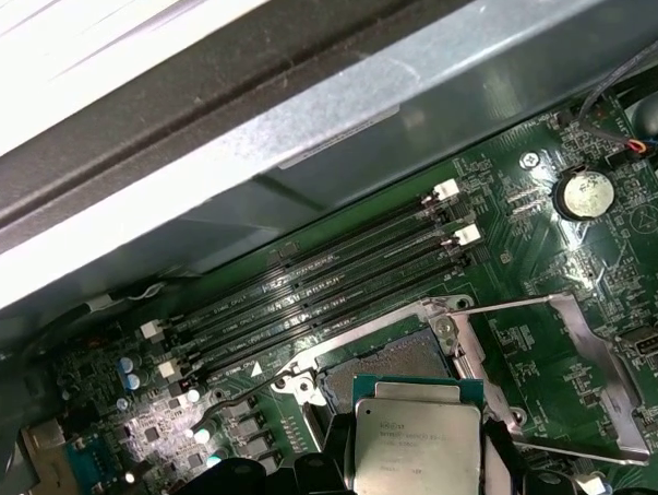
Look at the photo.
1. Quick one: depth of the point at x=301, y=405 in centimeters? Digits only.
20.5
2. Please report the distance between the lens and the point at x=243, y=375. Measure in centimeters. Digits only.
21.1
3. Tell me the distance between the camera and the point at x=405, y=302. Measure in centimeters. Digits only.
19.9
4. What's the distance to the point at x=360, y=193 from the camera position in centimeters? Digits only.
19.7
5. What's the distance from my viewpoint to the point at x=625, y=75 in centimeters? Digits only.
19.9
6. How far away does the point at x=54, y=413 sit from the point where this was shot in centimeters? Digits only.
20.4
7. How far do you reckon the point at x=275, y=343 is from the point at x=243, y=375 in centimeters? Digits only.
2.3
8. What's the straight distance from the point at x=625, y=75 over to the point at x=54, y=413 in centimeters? Digits only.
31.2
